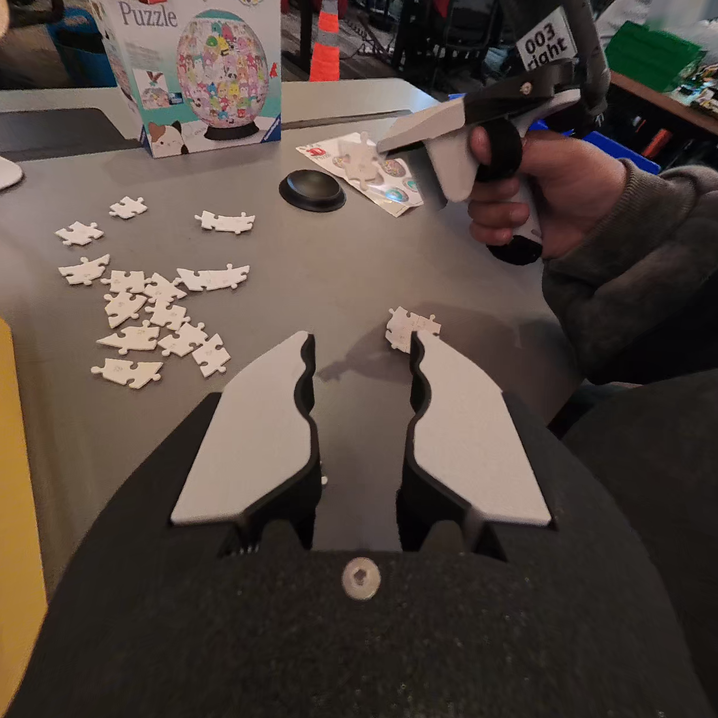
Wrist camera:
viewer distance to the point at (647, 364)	0.269 m
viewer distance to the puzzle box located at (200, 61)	0.375 m
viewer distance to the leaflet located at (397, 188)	0.495 m
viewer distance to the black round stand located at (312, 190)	0.423 m
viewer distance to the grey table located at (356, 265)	0.375 m
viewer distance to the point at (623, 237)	0.217 m
